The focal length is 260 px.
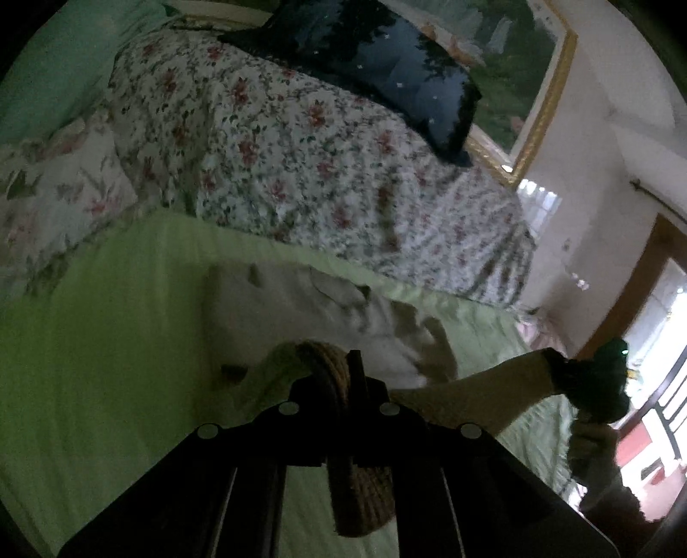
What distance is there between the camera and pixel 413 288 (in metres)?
0.709

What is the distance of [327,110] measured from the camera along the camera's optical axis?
0.411m

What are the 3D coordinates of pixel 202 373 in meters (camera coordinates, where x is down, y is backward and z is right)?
(0.101, -0.278, -0.160)

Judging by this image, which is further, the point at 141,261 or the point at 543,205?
the point at 543,205

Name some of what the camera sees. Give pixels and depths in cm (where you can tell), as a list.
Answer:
- green bed (107, 343)
- sweater (300, 309): 43.7 cm
- floral quilt (279, 150): 42.6 cm

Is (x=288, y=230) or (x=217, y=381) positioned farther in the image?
(x=288, y=230)

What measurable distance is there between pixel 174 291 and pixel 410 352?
43.2cm

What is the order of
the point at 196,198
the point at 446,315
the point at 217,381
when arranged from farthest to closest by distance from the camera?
1. the point at 446,315
2. the point at 196,198
3. the point at 217,381

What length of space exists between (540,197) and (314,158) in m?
1.224

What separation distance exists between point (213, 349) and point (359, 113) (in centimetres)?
47.8

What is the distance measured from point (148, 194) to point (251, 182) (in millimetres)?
218

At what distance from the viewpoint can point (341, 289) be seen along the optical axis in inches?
21.01

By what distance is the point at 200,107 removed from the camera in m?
0.339

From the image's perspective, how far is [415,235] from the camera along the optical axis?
2.063 ft

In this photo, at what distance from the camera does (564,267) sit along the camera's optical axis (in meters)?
1.331

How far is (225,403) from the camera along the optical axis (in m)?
0.265

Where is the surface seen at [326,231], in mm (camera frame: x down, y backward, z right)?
(-125, -569, -23)

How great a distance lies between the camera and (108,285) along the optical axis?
271mm
